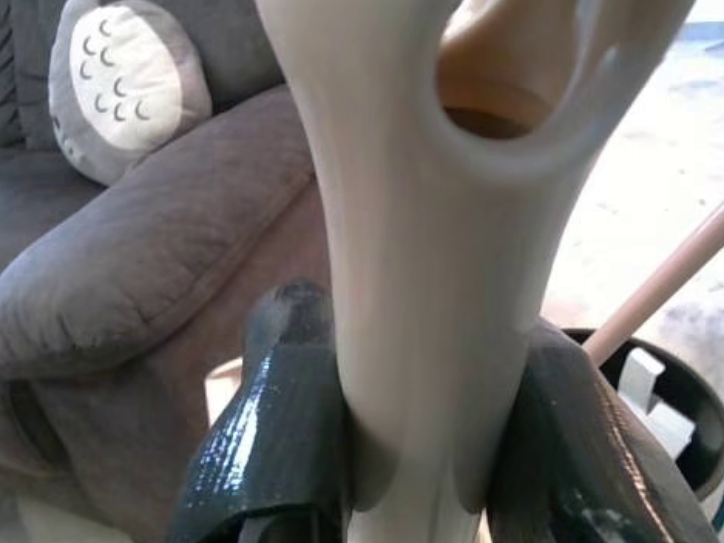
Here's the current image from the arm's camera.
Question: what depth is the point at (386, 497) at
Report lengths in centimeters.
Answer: I'd say 7.8 cm.

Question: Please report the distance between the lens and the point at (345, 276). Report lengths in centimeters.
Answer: About 6.4 cm from the camera.

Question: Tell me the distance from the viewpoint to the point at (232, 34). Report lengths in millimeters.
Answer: The point at (232, 34) sits about 952 mm away.

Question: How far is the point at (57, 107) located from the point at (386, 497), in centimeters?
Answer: Best guess: 103.0 cm.

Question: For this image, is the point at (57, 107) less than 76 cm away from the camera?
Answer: nope

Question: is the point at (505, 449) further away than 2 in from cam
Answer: yep

